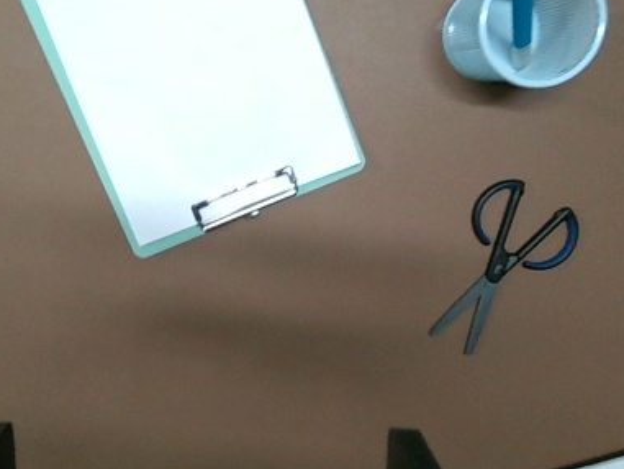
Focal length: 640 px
The lateral move that lines the hand up with the blue marker @ (x=521, y=9) is 212 mm to the right.
In camera coordinates, the blue marker @ (x=521, y=9) has a depth of 456 mm.
